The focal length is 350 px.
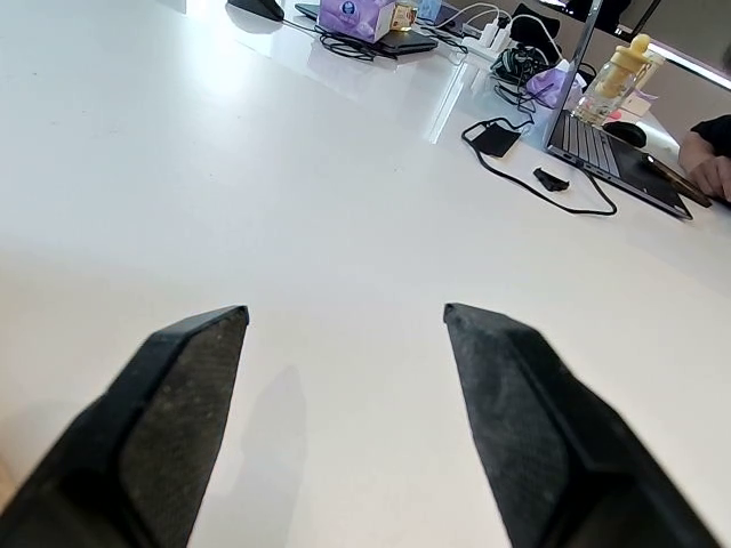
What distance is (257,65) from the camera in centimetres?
42.1

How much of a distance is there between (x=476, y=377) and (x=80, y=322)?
16.4 cm

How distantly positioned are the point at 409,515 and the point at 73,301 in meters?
0.172

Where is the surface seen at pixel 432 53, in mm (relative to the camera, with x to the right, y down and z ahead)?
(170, -553, 797)

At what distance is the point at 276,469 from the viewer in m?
0.137

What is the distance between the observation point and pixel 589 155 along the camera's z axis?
1.858 ft

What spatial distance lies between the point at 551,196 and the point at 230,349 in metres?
0.446

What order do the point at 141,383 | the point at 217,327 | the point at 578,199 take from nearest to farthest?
the point at 141,383 < the point at 217,327 < the point at 578,199

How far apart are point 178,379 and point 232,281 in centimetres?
13.2

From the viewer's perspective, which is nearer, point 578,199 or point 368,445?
point 368,445

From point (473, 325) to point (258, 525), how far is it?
0.105 m

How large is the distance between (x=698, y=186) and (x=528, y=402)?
87.8 centimetres

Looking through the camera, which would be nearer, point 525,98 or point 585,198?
point 585,198

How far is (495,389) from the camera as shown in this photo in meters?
0.072

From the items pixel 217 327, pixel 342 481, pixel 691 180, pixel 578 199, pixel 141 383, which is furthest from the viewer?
pixel 691 180

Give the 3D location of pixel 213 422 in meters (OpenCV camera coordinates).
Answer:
(-0.034, 0.030, 0.081)

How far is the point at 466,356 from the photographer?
89mm

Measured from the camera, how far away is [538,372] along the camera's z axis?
0.204 ft

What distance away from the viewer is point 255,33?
1.668 ft

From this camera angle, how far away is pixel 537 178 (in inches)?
17.80

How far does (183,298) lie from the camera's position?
175 millimetres

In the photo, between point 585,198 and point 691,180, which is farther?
point 691,180

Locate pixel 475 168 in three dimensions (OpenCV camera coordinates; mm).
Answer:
(140, -150, 415)
